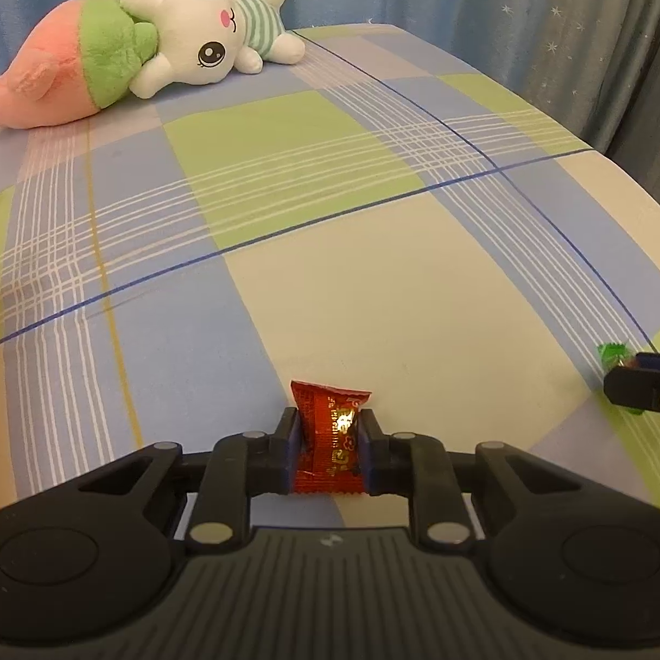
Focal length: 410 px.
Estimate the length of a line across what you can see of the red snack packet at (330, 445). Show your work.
True size ≈ 4.1 cm
Endpoints: (330, 387), (330, 492)
Apparent size = 492 − 387 = 105 px
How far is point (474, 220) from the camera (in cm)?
25.4
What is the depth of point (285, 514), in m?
0.150
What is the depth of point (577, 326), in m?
0.211
